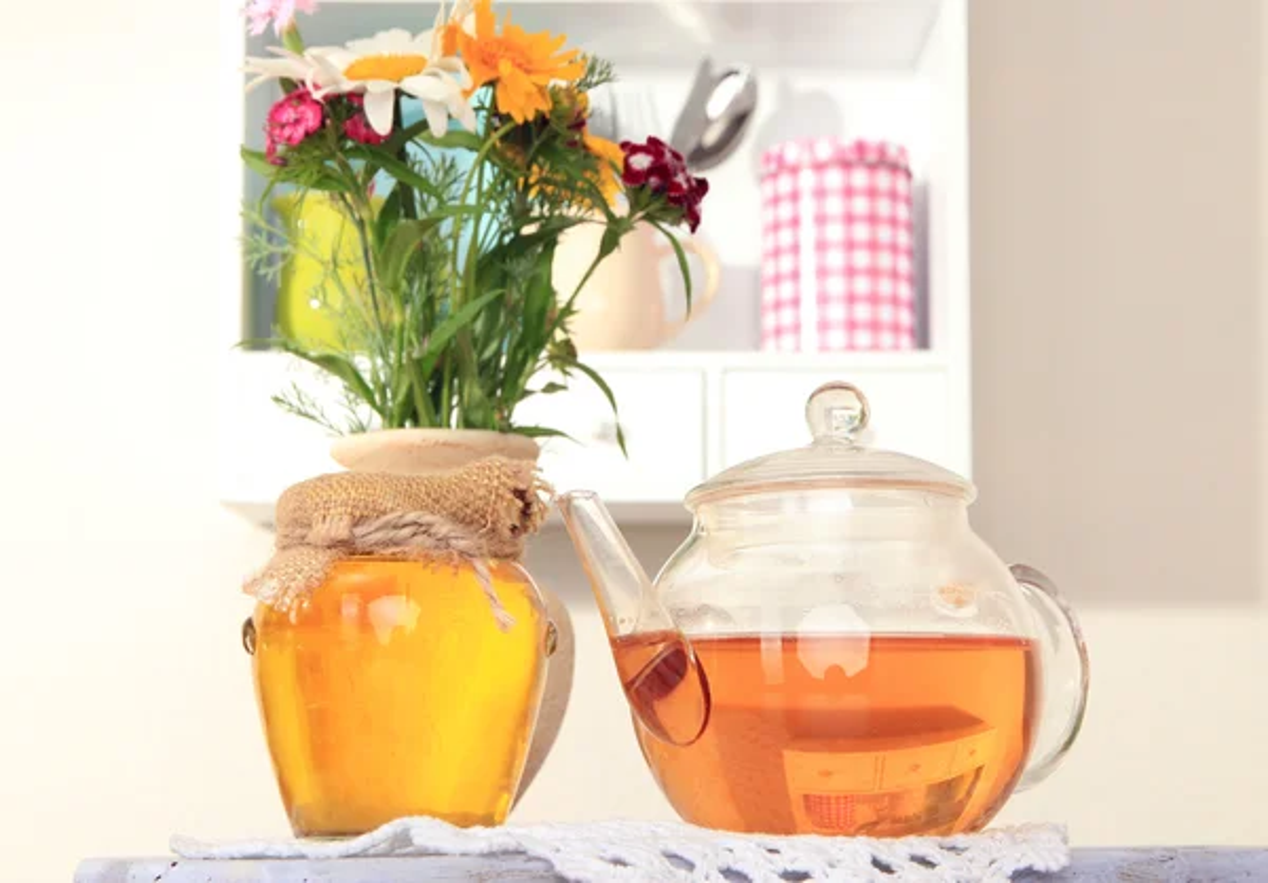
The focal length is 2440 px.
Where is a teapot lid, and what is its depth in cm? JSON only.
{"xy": [833, 459], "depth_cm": 83.4}
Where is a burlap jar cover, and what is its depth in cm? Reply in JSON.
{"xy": [402, 524], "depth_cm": 85.9}
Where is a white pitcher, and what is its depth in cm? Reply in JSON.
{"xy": [626, 288], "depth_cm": 154.7}
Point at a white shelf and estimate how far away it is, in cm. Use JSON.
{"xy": [651, 415], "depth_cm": 152.8}
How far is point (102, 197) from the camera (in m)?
1.751
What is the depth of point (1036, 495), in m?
1.724
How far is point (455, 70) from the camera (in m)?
0.956
